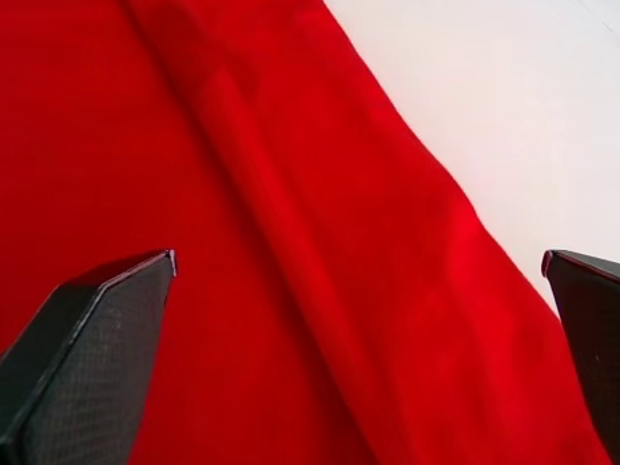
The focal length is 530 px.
[request] How far does the camera sit from the spot at pixel (340, 270)?
[reply] 15.3 centimetres
[request] Please give distance of the spot at pixel (143, 111) from the spot at pixel (340, 270).
[reply] 8.4 centimetres
[request] Compute the norm of the vector from the spot at pixel (83, 317) to the spot at pixel (414, 255).
[reply] 10.9 centimetres
